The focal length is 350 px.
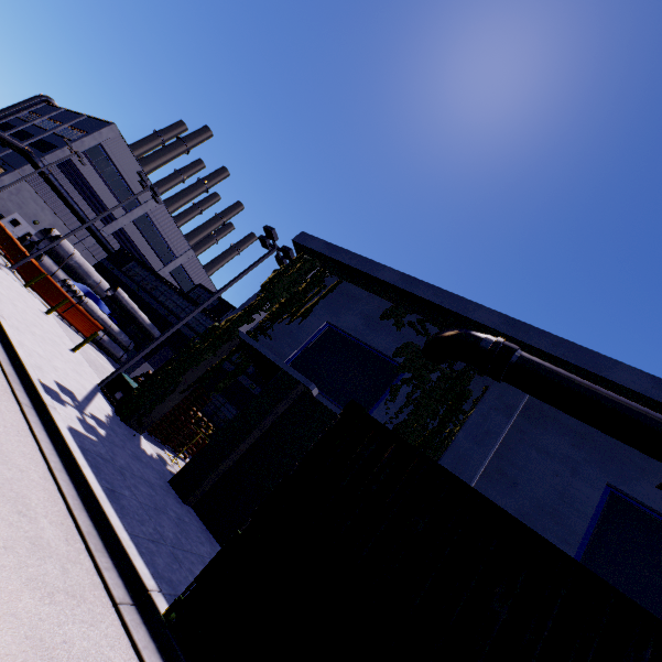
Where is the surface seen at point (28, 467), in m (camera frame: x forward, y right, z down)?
(5.85, -4.93, 2.22)

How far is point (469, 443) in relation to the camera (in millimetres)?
9743

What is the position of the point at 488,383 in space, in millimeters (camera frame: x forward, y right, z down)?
(11261, 5083, 1698)

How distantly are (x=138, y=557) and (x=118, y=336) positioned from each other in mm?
25577

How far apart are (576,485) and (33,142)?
5385 cm

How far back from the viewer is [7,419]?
660cm

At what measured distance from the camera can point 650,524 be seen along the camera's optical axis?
27.4 feet

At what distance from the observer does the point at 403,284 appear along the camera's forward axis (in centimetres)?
1319

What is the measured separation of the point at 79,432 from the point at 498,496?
10.4 m

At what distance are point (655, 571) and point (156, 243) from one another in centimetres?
5030

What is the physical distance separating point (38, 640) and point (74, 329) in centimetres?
2448

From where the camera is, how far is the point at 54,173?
34.9 meters

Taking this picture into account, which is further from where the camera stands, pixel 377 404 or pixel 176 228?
pixel 176 228

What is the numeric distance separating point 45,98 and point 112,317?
41.6 metres

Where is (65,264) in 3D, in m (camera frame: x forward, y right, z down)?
(28.22, -20.94, -5.23)

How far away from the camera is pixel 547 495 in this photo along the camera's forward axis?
903cm

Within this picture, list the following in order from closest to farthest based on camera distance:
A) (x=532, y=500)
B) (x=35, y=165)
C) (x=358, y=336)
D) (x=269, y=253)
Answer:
(x=532, y=500) < (x=358, y=336) < (x=269, y=253) < (x=35, y=165)

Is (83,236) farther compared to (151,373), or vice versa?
(83,236)

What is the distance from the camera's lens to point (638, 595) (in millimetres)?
7633

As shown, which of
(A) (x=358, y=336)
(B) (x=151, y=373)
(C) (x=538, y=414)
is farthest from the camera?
(B) (x=151, y=373)

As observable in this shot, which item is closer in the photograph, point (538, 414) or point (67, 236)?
point (538, 414)

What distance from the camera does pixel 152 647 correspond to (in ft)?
15.2

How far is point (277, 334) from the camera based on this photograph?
1442 centimetres
